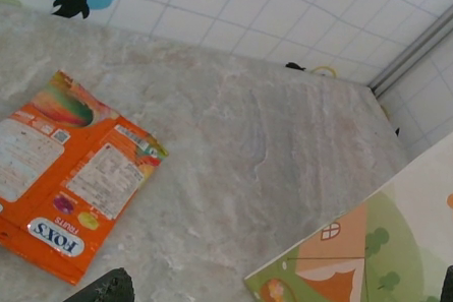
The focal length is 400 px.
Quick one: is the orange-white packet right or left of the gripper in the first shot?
left
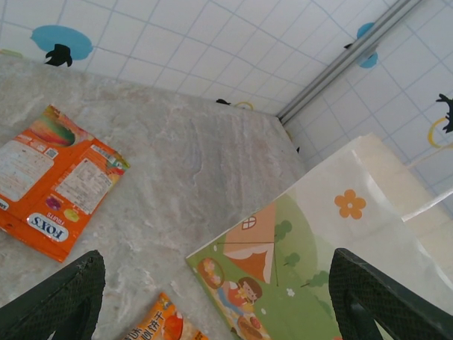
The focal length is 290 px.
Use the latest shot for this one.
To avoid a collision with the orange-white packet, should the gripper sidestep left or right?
right
